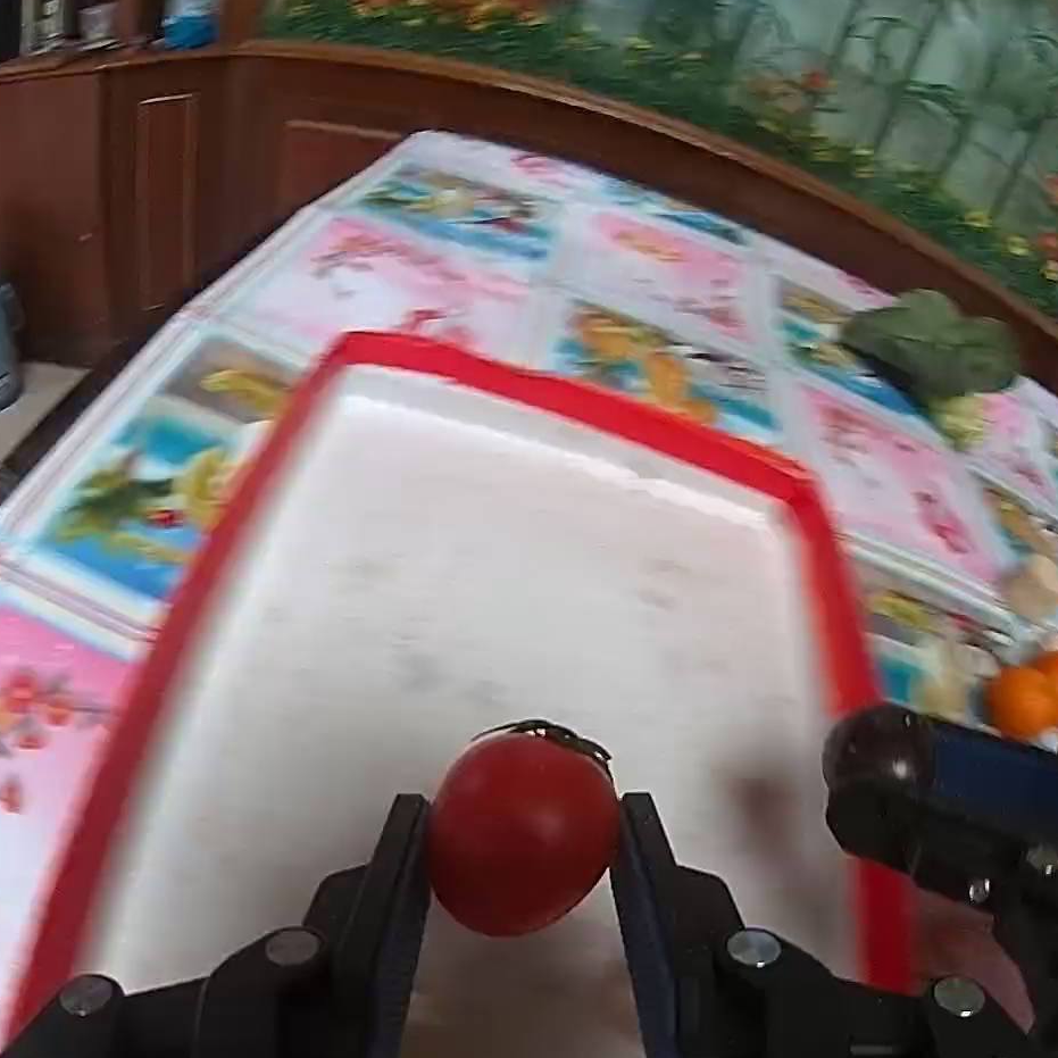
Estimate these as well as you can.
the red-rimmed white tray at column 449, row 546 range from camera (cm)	22.4
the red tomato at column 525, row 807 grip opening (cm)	3.0
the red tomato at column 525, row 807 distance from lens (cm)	10.4
